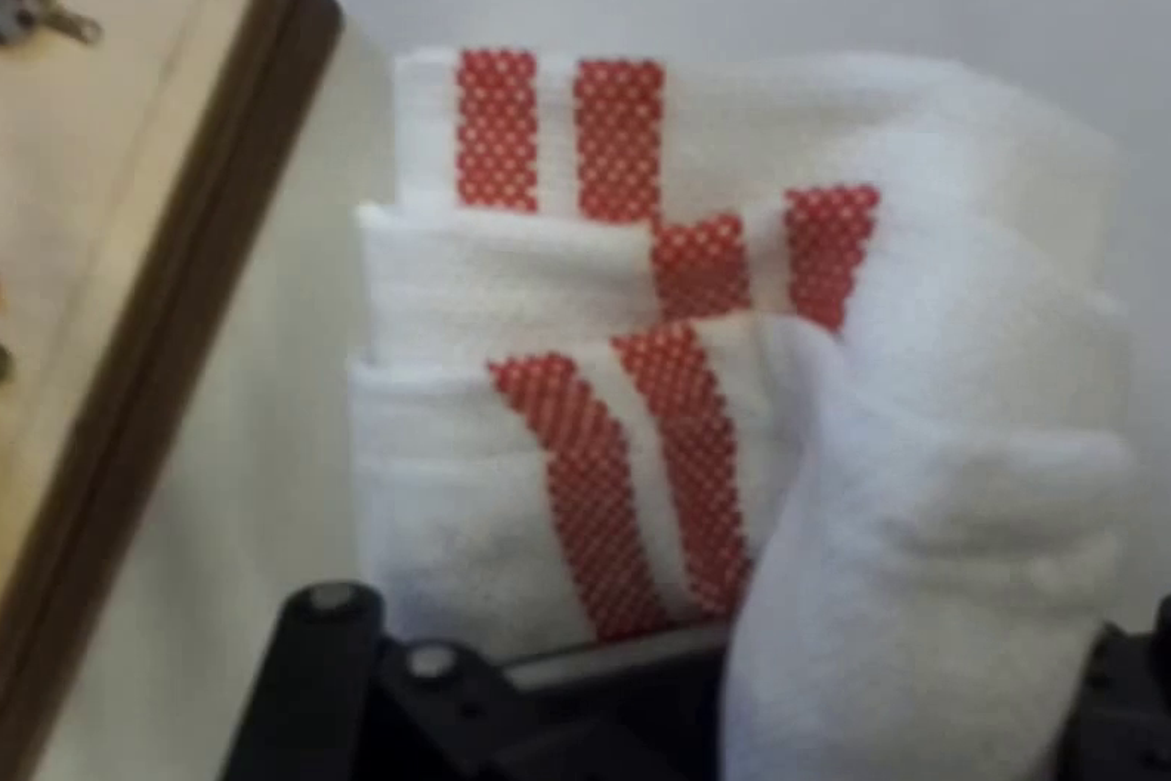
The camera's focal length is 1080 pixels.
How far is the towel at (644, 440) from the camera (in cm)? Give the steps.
Actual span ≈ 8.5 cm
Opposite edges: (356, 437), (1127, 447)
Apparent span = √((1127 - 356)² + (447 - 437)²) = 771 px
Distance = focal length × actual span / apparent span = 1080 × 8.5 / 771 = 11.9 cm
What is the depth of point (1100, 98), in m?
0.160
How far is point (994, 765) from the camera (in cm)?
10.6
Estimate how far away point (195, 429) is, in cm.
17.5
